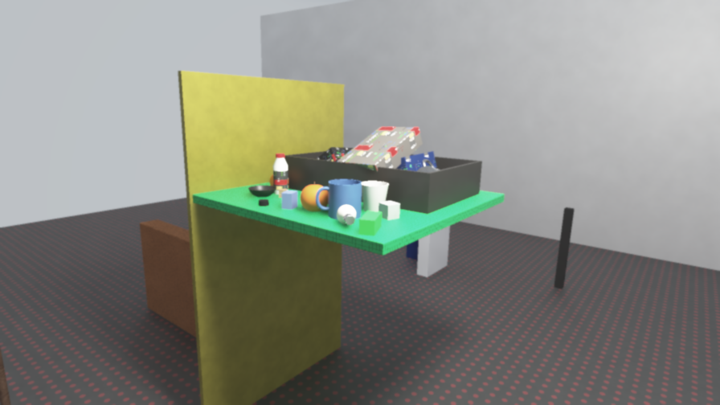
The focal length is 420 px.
Question: Verify: the bulb at column 346, row 214 has smaller depth from the camera than the bottle at column 280, row 173.
Answer: yep

Question: Checking: how far is the cup at column 373, row 194 from my camera right now? Report lengths in m.
Answer: around 1.20 m

Question: does the spot at pixel column 288, row 162 exceed 0.8 m in distance from the camera
Answer: yep

Question: depth from camera for the spot at pixel column 325, row 156
Report lengths in m.
Answer: around 1.50 m

Question: Check whether the spot at pixel column 630, row 341 lies at a greater depth than the spot at pixel column 431, row 169.
Answer: yep

